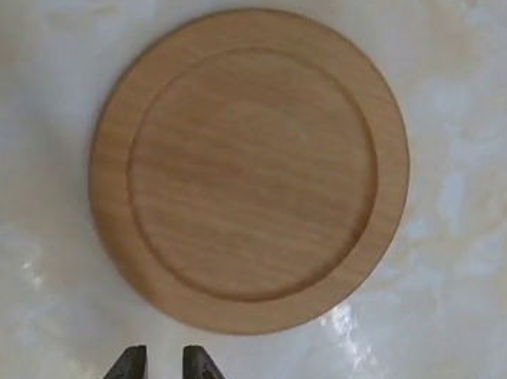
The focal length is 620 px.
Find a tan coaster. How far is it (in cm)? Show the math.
Location: (250, 164)
Edge pixels: (249, 10), (249, 332)
Size in the image = 332 - 10 = 322 px
True size ≈ 8.9 cm
Distance from the camera = focal length × true size / size in the image = 620 × 8.9 / 322 = 17.1 cm
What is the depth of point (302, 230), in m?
0.179
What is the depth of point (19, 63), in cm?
16.7
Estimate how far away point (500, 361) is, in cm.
19.8
